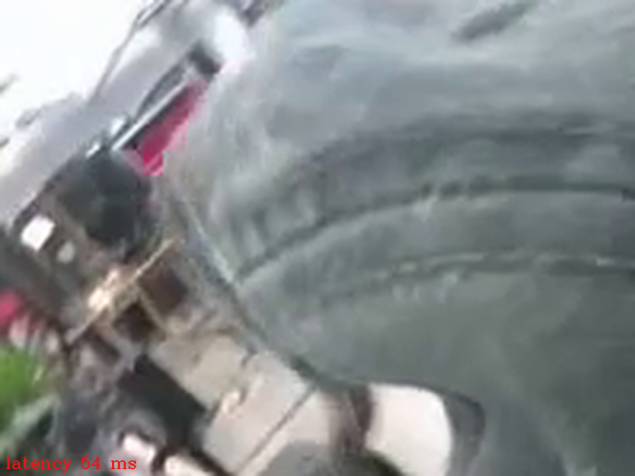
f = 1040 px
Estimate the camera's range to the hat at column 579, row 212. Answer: Approx. 86mm.
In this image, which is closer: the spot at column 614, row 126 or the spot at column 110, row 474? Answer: The spot at column 614, row 126.
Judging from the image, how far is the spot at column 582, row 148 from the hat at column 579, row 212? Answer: Approx. 6mm.
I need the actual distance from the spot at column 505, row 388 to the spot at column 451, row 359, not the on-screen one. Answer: Approx. 6mm.
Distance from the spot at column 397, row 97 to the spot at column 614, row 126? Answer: Approx. 22mm.
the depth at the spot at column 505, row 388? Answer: Approx. 88mm.
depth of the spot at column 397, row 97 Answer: Approx. 101mm.
